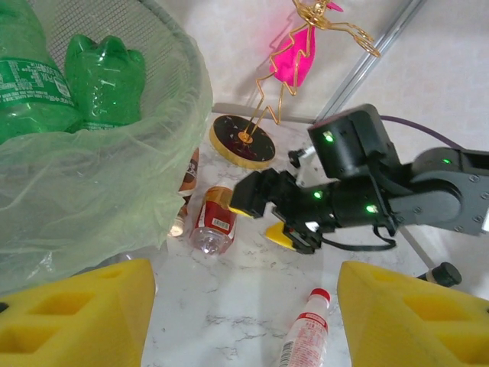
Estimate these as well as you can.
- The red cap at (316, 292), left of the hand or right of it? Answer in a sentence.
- To center on the red cap at (316, 292), the arm must translate right.
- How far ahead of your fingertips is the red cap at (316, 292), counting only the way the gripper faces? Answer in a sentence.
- The red cap at (316, 292) lies ahead of the gripper tips, along the gripper axis, by 250 millimetres.
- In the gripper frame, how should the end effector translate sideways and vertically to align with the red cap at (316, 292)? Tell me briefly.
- You'd move 107 millimetres right and 302 millimetres down.
